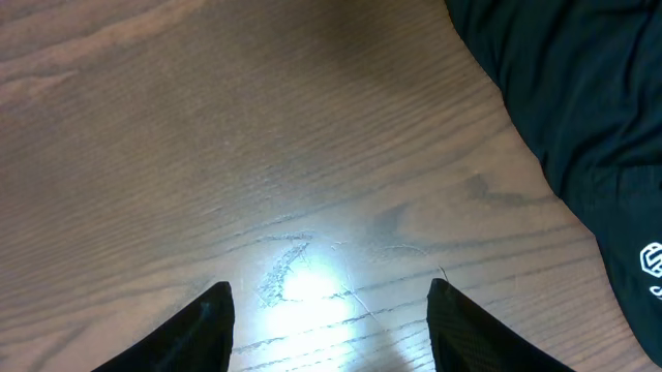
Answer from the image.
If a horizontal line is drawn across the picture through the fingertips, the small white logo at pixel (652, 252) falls above it.
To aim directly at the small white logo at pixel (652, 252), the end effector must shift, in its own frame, down.
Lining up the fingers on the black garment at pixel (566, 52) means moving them 0.157 m to the right and 0.060 m up.
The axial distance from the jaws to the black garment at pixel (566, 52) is 0.166 m.
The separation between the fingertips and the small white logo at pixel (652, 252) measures 0.258 m.
